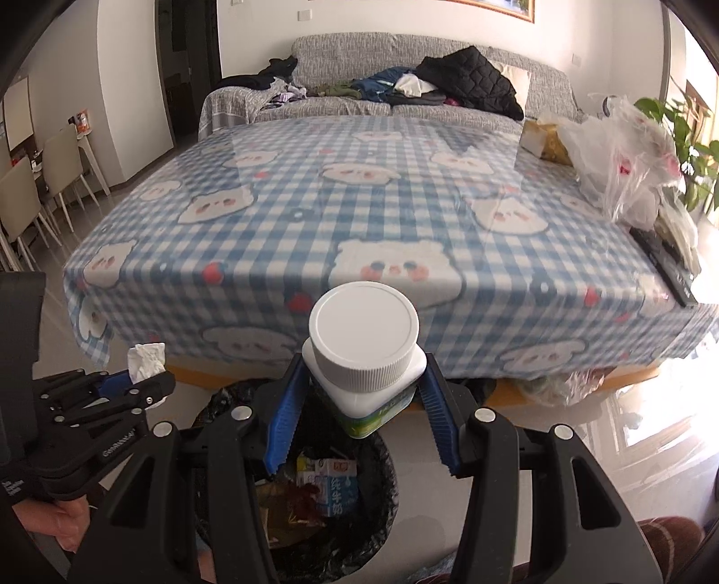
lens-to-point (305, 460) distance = 17 inches
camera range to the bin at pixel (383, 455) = 11 inches
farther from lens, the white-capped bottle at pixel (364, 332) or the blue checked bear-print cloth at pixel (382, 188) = the blue checked bear-print cloth
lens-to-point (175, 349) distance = 12 inches
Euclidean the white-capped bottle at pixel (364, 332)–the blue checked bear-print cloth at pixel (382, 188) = 10 inches
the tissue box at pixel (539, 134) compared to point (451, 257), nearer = point (451, 257)
